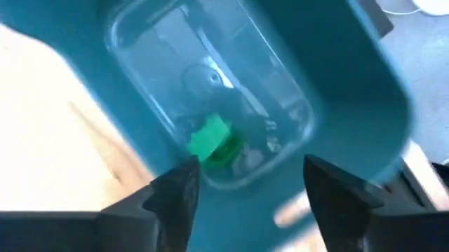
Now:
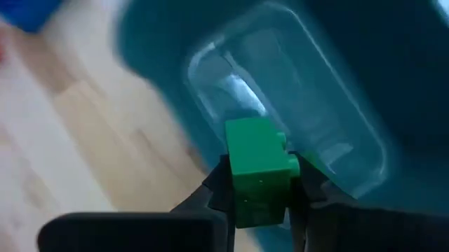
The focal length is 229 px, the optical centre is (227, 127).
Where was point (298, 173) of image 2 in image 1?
on the gripper
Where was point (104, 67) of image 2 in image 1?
hidden
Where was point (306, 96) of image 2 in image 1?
[240, 55]
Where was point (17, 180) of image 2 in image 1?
out of view
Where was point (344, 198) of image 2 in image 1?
on the gripper
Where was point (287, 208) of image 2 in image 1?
on the gripper
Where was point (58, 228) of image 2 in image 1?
on the gripper
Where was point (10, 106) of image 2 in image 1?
out of view
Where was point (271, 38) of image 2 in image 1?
out of view
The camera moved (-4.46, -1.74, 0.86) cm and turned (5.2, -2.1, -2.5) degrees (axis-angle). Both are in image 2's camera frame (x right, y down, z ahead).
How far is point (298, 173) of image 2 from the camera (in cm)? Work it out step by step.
In image 1: it moves with the camera, so can't triangulate
Depth ≈ 8.0 cm
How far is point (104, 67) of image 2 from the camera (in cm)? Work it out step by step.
In image 1: hidden, so can't triangulate
Depth ≈ 19.4 cm
